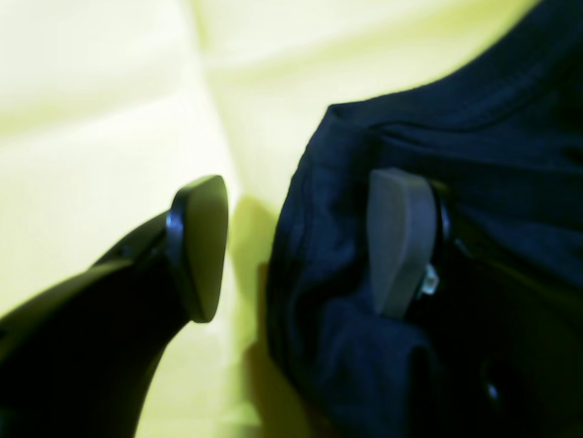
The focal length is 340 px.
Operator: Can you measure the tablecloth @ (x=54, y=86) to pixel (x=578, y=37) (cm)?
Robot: 20.3 cm
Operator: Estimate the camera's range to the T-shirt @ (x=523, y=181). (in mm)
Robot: 105 mm
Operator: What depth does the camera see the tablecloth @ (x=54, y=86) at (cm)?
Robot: 15.0 cm
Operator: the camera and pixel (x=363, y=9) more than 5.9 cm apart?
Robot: yes
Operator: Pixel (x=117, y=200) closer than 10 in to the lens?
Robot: yes
